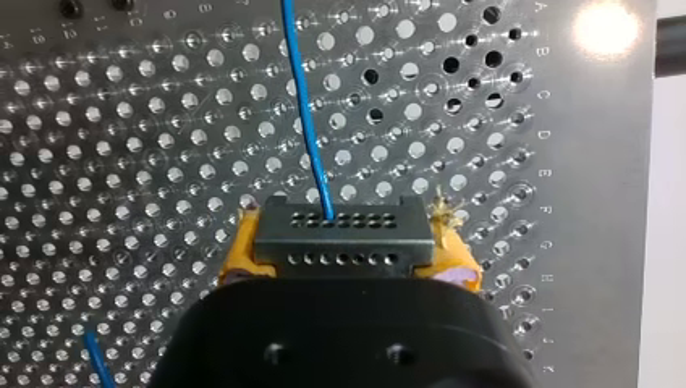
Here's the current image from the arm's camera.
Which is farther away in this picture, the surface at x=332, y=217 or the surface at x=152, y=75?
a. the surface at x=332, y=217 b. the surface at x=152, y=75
b
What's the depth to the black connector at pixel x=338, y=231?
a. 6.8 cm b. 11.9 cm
b
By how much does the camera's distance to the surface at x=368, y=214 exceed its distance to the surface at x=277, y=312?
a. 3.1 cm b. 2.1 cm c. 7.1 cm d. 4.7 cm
d
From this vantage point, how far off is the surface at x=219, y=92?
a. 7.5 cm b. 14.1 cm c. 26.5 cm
c
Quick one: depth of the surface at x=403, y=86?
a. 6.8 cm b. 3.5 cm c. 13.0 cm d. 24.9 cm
d
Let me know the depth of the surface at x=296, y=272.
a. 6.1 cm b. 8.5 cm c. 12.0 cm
c
